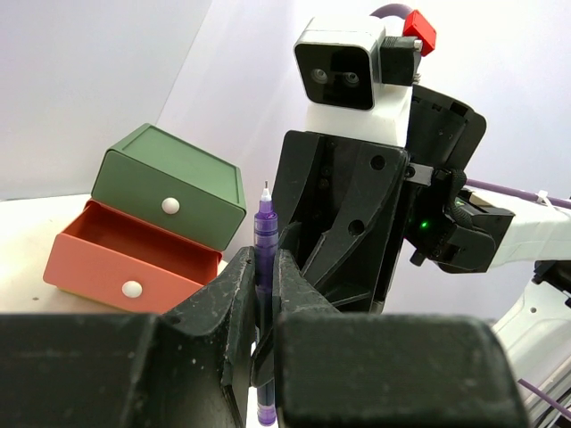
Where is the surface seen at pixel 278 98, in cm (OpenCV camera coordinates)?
(0.0, -26.5, 78.0)

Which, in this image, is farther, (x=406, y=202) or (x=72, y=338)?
(x=406, y=202)

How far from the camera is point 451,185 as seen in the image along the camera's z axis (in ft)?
0.838

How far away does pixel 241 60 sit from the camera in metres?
0.793

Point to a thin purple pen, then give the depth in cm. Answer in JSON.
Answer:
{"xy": [265, 227], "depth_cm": 13.7}

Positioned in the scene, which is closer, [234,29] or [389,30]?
[389,30]

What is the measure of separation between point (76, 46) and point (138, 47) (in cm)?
13.8

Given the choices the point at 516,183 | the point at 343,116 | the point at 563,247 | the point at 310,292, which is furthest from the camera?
the point at 516,183

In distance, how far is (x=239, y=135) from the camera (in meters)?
0.820

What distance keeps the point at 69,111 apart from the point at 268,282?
0.683m

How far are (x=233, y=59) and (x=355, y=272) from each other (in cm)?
74.1

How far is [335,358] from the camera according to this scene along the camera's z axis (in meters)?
0.032

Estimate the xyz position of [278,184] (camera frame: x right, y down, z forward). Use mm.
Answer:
(0, -18, 190)

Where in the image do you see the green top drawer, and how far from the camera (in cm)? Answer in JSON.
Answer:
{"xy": [170, 184], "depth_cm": 44.0}

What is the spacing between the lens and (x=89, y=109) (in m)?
0.691

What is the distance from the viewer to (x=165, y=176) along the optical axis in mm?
436

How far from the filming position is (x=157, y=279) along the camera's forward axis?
1.301ft

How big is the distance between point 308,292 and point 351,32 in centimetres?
13.2

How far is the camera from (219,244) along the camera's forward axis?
48.2cm
